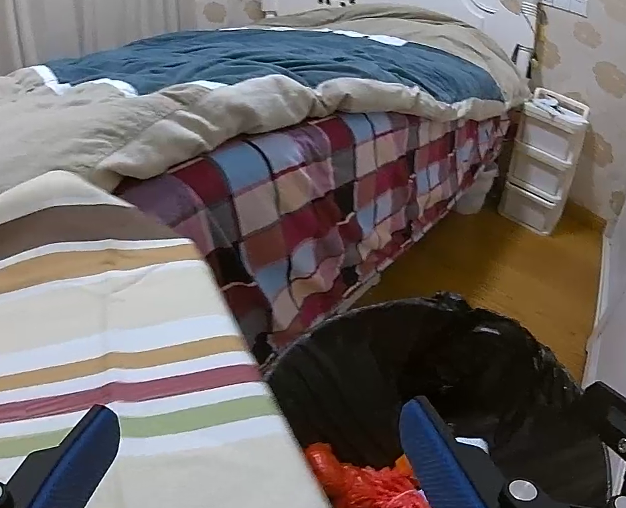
Question: Is the point at (513, 121) less than 380 centimeters out from the lens?
Answer: Yes

Question: How far away does the point at (165, 413) sit from the point where this was shot in centimetres?
Answer: The depth is 16 centimeters.

Question: In terms of depth, which comes first from the camera: the point at (550, 85) or the point at (517, 302)?
Answer: I'd say the point at (517, 302).

Question: I'd like the distance from the camera to the point at (145, 46). In centimetres, please.
Answer: 132 centimeters from the camera.

